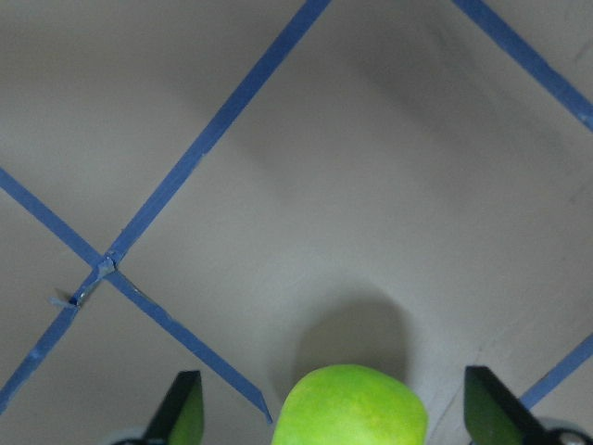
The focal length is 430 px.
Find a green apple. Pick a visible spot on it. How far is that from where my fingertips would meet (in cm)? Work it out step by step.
Where the fingertips would meet: at (330, 377), depth ≈ 16.0 cm
Green apple: at (343, 403), depth ≈ 21.4 cm
Ahead = object depth - fingertip depth = 21.4 - 16.0 = 5.4 cm
Right of the fingertips ≈ 1.0 cm
Down from the fingertips ≈ 3.2 cm
Distance = √(ahead² + right² + down²) = √(5.4² + 1.0² + 3.2²) = 6.4 cm
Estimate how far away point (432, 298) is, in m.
0.242
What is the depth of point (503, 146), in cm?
22.5
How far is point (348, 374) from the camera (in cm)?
22.8
